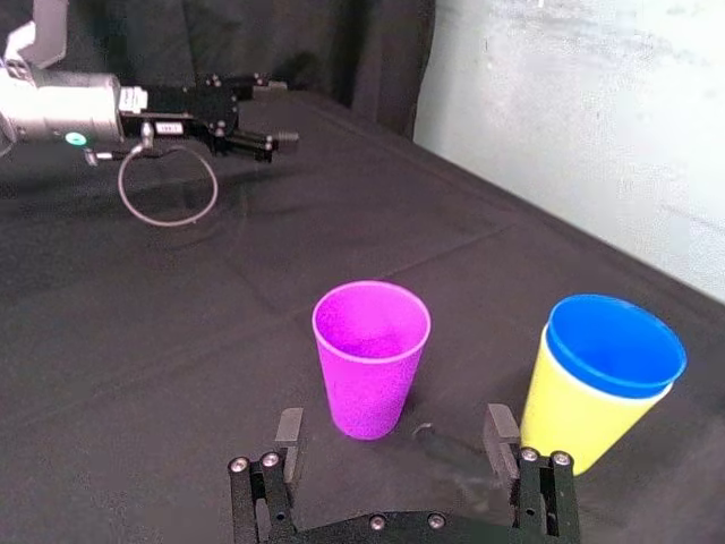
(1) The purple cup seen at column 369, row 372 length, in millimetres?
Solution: 94
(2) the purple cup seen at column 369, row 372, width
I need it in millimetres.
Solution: 58
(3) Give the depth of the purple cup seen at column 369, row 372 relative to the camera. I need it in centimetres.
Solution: 22.2
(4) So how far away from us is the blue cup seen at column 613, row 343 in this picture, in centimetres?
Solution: 25.0
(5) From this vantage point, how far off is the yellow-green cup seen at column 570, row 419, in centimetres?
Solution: 22.6
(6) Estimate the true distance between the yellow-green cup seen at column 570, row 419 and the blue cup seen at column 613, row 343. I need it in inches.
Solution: 2.2
